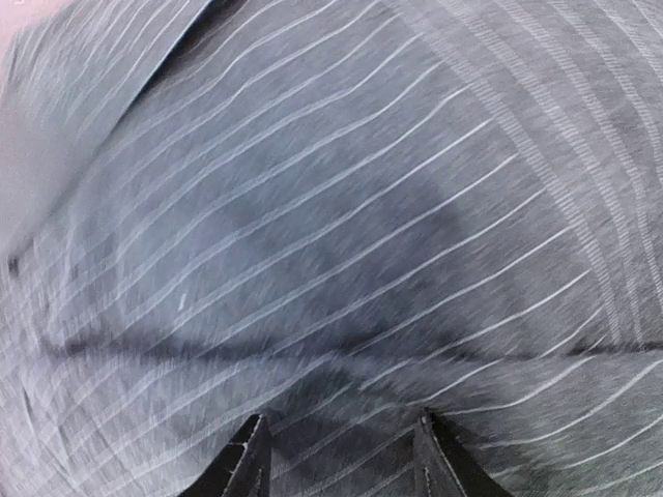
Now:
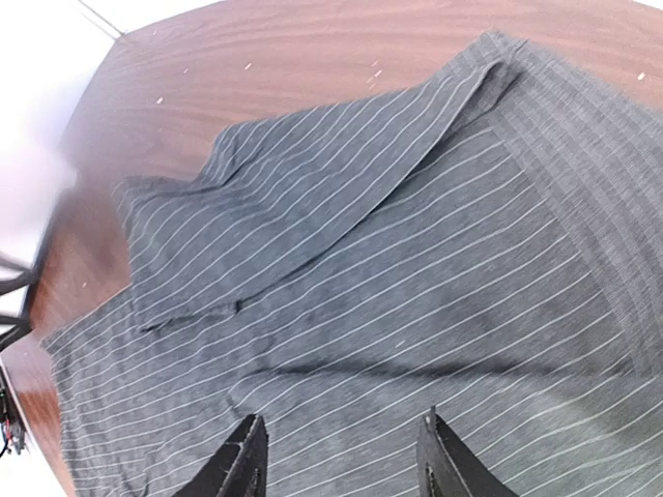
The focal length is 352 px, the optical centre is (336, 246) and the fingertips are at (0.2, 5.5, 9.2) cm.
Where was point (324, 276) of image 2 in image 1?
[87, 210]
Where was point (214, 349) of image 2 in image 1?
[10, 330]
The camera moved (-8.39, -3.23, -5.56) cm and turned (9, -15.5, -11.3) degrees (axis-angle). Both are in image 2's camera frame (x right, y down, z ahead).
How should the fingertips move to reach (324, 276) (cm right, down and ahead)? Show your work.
Same point in image 1: (87, 210)
Lens distortion: too large to triangulate
Estimated depth ≈ 21.7 cm
Right of the camera = (x - centre x) * depth / focal length = (324 - 336) * 21.7 / 352 = -0.7 cm
Down from the camera = (y - centre y) * depth / focal length = (276 - 246) * 21.7 / 352 = 1.8 cm
Offset = (right, down, depth) - fingertips = (-0.7, 1.8, 21.7) - (0.2, 5.5, 9.2) = (-0.9, -3.7, 12.5) cm
Between the fingers? no
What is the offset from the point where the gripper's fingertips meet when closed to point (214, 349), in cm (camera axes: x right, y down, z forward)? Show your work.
Same point in image 1: (10, 330)
Lens distortion: too large to triangulate
Estimated depth ≈ 23.7 cm
Right of the camera ≈ -8.8 cm
Down from the camera ≈ 7.5 cm
Offset = (right, down, depth) - fingertips = (-8.8, 7.5, 23.7) - (0.2, 5.5, 9.2) = (-9.0, 2.0, 14.5) cm
Between the fingers? no
